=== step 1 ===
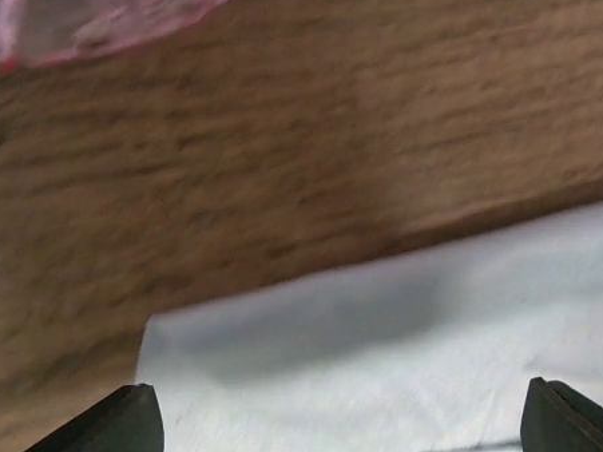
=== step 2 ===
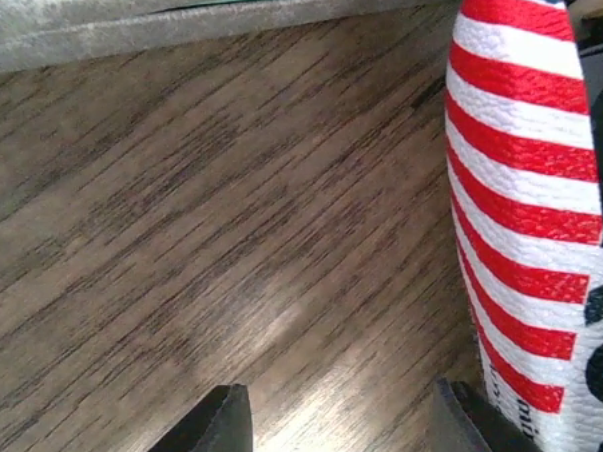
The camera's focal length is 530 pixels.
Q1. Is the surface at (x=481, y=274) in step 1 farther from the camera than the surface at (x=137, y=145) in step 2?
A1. yes

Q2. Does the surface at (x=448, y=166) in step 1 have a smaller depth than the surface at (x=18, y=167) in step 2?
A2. no

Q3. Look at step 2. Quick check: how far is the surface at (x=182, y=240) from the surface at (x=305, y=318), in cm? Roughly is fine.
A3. ~3 cm

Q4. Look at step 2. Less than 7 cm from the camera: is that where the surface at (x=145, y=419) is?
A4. no

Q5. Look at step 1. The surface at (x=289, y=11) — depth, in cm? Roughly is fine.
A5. ~11 cm

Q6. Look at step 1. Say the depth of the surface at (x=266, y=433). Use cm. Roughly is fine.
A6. ~12 cm

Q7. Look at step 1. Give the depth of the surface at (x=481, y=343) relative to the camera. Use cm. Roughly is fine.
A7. ~13 cm

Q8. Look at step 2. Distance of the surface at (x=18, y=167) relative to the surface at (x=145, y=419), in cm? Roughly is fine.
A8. ~5 cm

